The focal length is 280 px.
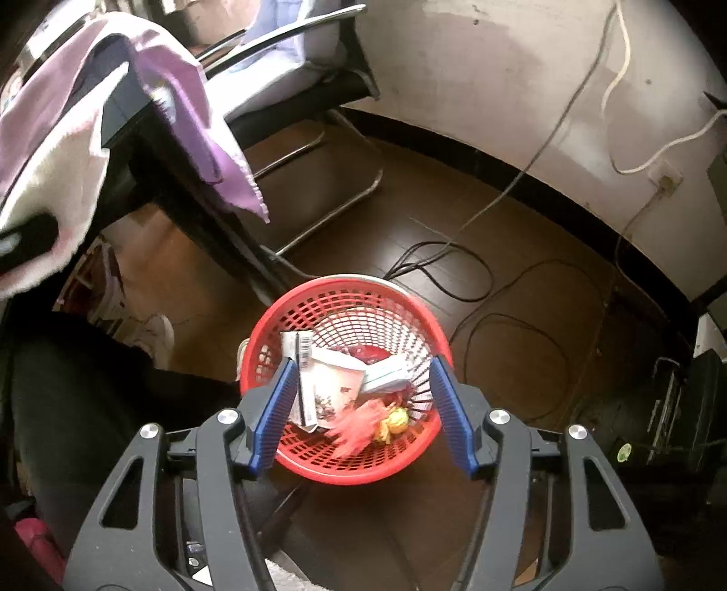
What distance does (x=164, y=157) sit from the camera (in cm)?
20.2

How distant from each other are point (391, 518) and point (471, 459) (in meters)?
0.66

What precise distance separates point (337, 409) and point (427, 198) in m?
0.76

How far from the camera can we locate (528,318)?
2.147 feet

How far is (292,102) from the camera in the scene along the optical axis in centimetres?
48.3

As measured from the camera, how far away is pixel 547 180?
0.67 meters

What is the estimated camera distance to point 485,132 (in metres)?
0.70

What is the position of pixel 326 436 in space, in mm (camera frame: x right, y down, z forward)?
(-46, 172, 296)

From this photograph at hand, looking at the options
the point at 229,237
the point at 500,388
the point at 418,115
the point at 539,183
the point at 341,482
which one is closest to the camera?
the point at 341,482

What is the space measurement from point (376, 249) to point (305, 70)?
0.53 metres

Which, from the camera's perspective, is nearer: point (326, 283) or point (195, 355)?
point (326, 283)

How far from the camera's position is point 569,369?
0.57 meters

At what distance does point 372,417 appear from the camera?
0.28 m

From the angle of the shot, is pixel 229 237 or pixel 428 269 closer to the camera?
pixel 229 237

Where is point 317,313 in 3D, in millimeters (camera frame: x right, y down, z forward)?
(-56, 27, 330)

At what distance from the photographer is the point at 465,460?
0.07m

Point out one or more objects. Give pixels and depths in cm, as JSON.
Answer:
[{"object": "red basket", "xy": [346, 377], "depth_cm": 28.6}]

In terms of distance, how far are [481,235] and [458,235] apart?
72mm
